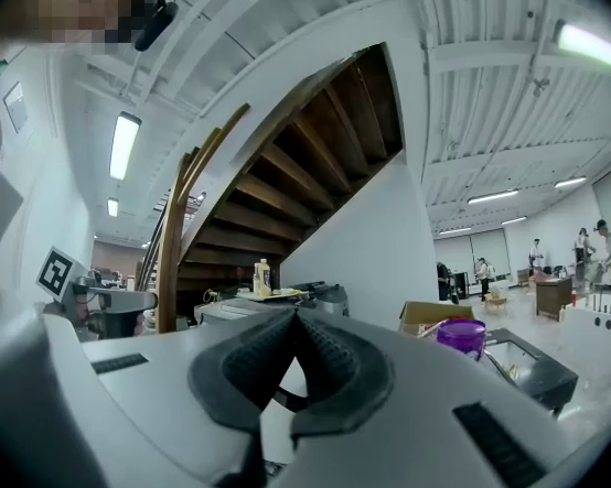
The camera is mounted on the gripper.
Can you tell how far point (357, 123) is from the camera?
Along the camera's viewing axis, point (357, 123) is 116.7 centimeters out.
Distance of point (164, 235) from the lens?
Point (164, 235) appears at a camera distance of 116.5 centimeters.
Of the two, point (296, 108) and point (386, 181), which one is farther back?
From the camera's viewpoint, the farther of point (296, 108) and point (386, 181) is point (386, 181).
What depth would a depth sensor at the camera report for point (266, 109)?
Looking through the camera, point (266, 109) is about 97.3 centimeters away.
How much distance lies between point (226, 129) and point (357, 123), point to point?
A straight line from point (226, 129) to point (357, 123) would be 106.6 centimeters long.
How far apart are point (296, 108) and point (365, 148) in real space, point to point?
As the crow flies, point (296, 108) to point (365, 148) is 100.6 centimeters.
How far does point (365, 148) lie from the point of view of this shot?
The camera sees point (365, 148) at a depth of 147.9 centimeters.
